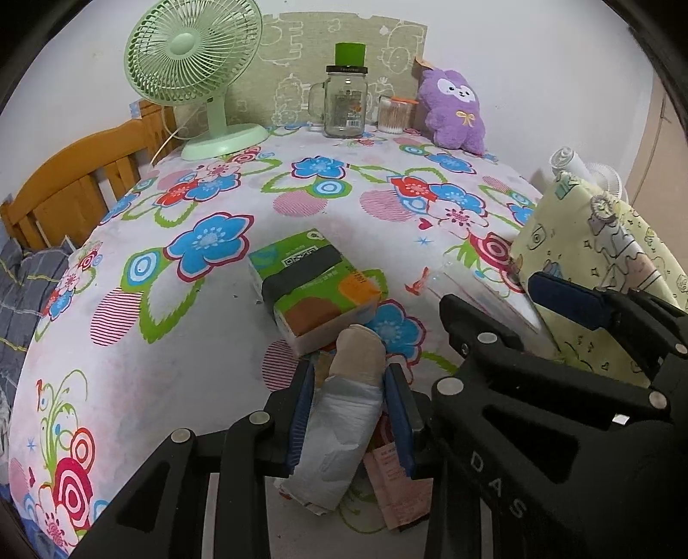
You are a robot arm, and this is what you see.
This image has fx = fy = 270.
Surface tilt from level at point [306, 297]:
2°
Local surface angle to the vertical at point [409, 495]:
80°
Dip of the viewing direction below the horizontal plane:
46°
